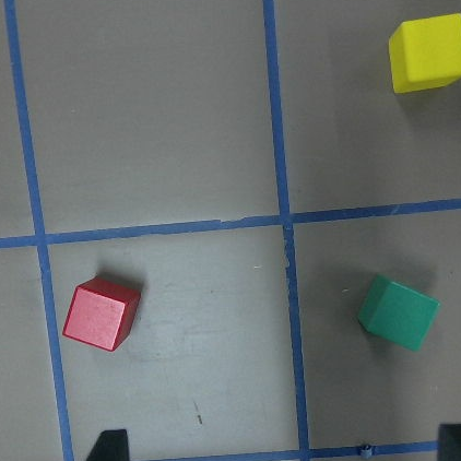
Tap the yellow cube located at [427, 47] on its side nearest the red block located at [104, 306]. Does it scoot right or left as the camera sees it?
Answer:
right
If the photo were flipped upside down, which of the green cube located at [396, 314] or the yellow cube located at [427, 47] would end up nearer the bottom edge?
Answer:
the yellow cube
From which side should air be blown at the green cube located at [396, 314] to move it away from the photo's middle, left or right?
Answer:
left
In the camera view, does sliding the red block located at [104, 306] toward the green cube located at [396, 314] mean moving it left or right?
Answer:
right
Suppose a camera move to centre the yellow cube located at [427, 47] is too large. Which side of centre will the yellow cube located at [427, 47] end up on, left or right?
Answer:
left
